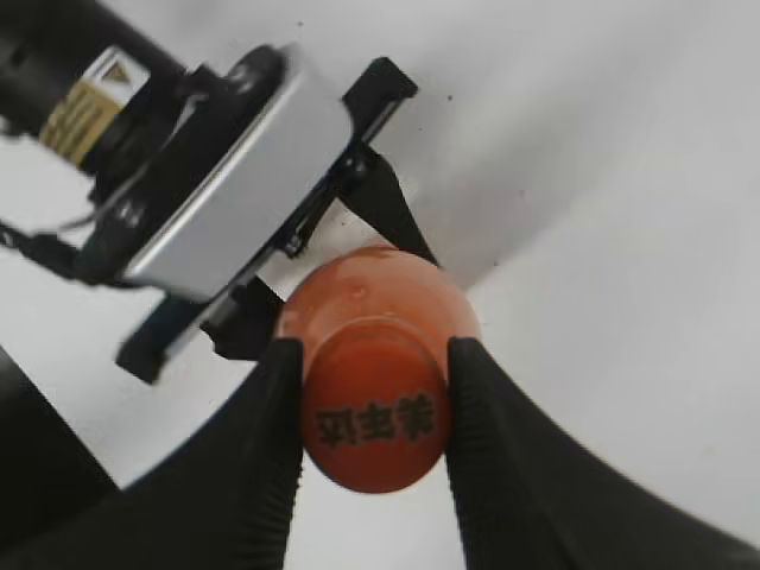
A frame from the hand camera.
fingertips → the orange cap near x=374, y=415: 0.018 m
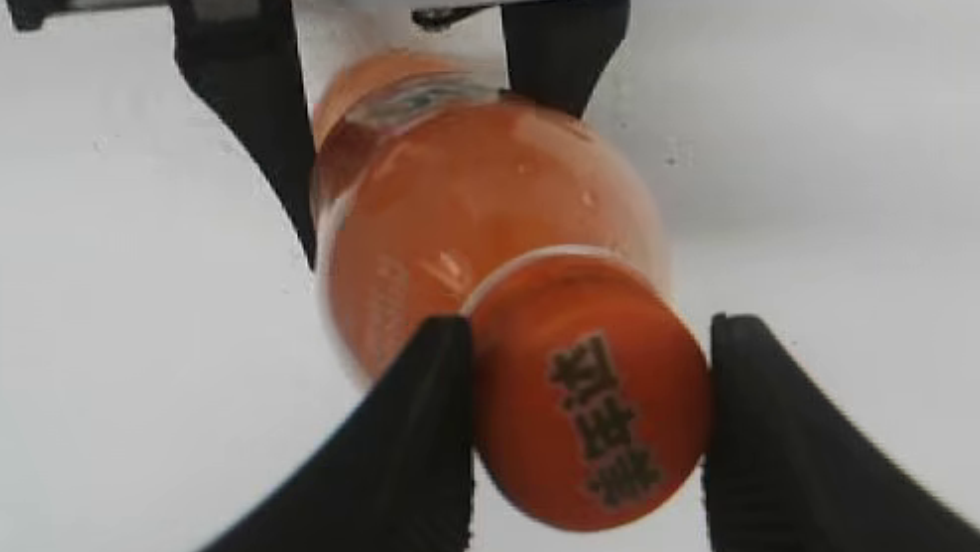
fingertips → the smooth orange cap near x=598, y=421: 0.012 m
